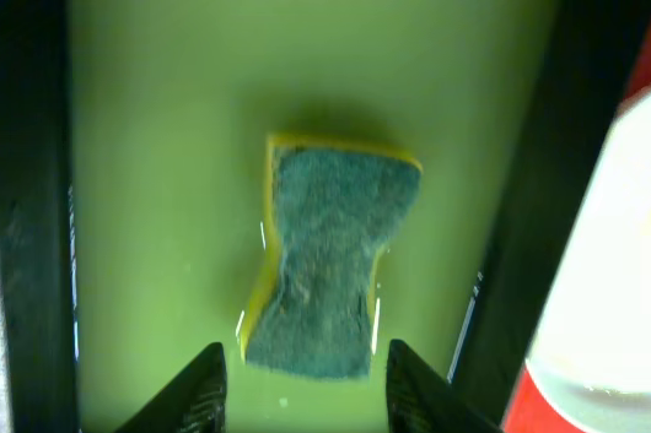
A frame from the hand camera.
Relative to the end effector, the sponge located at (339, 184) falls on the right.
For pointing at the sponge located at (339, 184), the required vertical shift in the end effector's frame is up.
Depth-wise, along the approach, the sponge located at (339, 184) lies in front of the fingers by 2.2in.
